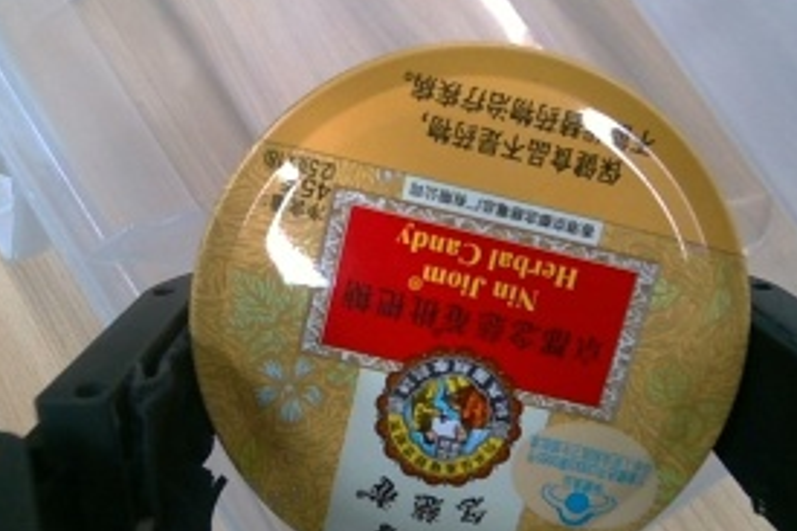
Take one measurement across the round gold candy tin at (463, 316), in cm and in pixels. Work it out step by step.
Real span: about 6.6 cm
Edge pixels: (192, 316), (746, 316)
Span in the image = 746 - 192 = 554 px
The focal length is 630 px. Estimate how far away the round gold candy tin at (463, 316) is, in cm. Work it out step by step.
Depth = focal length * real span / span in the image = 630 * 6.6 / 554 = 7.5 cm
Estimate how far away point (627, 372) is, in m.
0.075
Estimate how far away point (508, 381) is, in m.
0.075
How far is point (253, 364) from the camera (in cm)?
7.6
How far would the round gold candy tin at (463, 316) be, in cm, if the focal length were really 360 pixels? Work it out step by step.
Depth = focal length * real span / span in the image = 360 * 6.6 / 554 = 4.3 cm
